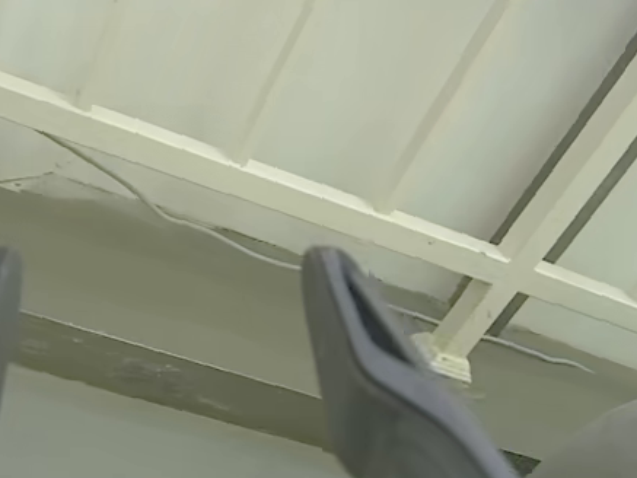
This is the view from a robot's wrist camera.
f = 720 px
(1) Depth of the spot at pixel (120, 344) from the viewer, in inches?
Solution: 29.7 in
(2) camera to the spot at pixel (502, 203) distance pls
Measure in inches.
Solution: 49.0 in
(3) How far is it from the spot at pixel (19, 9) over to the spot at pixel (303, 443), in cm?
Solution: 63.9 cm
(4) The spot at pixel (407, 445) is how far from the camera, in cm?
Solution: 8.0 cm
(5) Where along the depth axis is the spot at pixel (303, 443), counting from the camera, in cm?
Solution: 88.3 cm
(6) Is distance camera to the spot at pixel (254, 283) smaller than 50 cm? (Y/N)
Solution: N
